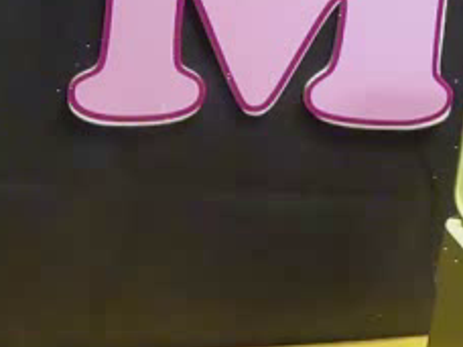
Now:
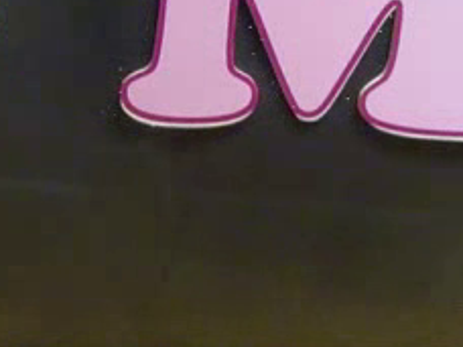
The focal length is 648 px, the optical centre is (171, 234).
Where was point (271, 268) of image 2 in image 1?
[220, 261]
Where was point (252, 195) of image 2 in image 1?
[202, 190]
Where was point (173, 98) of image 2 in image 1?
[121, 97]
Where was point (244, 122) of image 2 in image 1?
[192, 119]
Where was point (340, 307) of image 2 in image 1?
[290, 296]
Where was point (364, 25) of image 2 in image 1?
[309, 20]
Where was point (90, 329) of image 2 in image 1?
[44, 328]
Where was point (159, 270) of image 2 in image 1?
[110, 267]
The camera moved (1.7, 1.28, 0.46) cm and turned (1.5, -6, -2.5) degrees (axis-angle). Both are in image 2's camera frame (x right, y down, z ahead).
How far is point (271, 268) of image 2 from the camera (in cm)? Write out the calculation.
In image 1: (220, 261)
Lens distortion: too large to triangulate
Depth by eye: about 63.3 cm
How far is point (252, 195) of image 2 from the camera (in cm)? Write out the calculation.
In image 1: (202, 190)
Lens distortion: too large to triangulate
Depth by eye: about 59.3 cm
